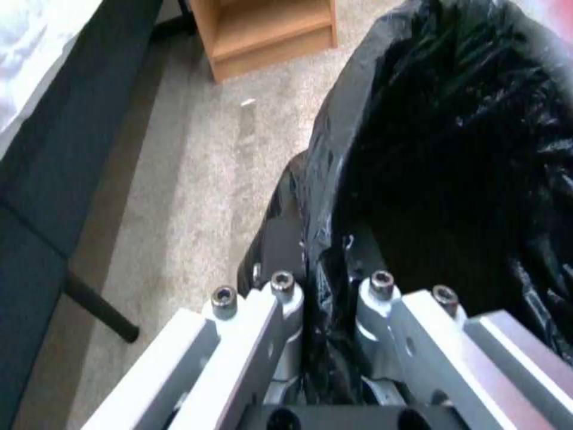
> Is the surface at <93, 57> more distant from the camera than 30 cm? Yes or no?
yes
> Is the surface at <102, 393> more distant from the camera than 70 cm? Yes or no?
no
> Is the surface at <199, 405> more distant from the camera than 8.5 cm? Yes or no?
no
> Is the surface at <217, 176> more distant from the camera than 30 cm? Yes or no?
yes
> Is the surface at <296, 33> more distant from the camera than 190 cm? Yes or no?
no
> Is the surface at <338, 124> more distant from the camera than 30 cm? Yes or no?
no
